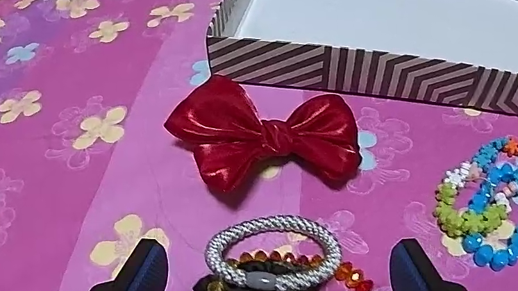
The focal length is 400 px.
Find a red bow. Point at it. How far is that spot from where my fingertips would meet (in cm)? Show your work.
Where the fingertips would meet: pixel (278, 245), depth ≈ 13.1 cm
Red bow: pixel (219, 121), depth ≈ 21.4 cm
Ahead = object depth − fingertip depth = 21.4 − 13.1 = 8.3 cm
Right of the fingertips ≈ -3.2 cm
Down from the fingertips ≈ -4.6 cm
Straight-line distance = √(ahead² + right² + down²) = √(8.3² + (-3.2)² + (-4.6)²) = 10.0 cm
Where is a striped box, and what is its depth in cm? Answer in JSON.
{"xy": [247, 60], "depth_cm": 25.4}
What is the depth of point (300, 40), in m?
0.31
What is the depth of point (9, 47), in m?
0.32
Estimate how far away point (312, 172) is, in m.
0.22
